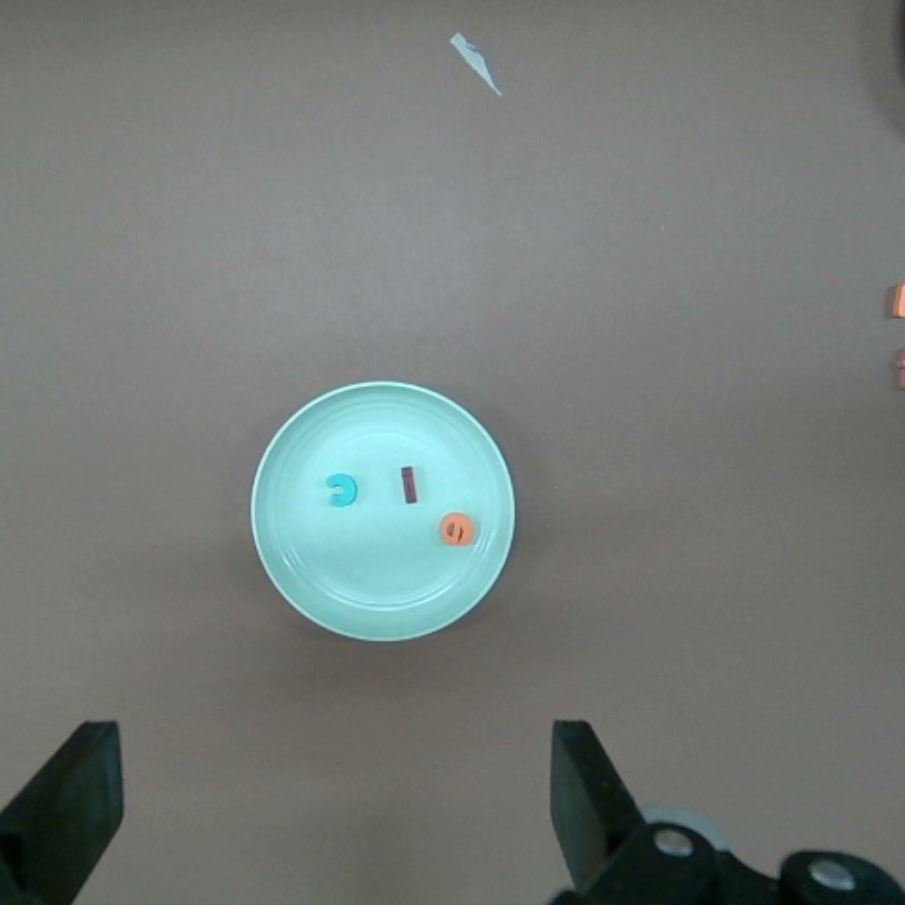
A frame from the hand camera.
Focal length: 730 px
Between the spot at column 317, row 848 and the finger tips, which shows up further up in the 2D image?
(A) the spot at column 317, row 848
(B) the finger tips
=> B
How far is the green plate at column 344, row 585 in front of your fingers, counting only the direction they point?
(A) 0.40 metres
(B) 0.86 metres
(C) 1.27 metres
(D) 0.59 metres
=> A
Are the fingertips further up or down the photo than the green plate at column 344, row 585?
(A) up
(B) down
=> B
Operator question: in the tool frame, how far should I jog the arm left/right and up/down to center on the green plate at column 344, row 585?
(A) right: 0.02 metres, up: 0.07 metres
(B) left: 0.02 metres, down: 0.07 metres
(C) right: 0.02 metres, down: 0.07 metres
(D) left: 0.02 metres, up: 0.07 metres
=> B
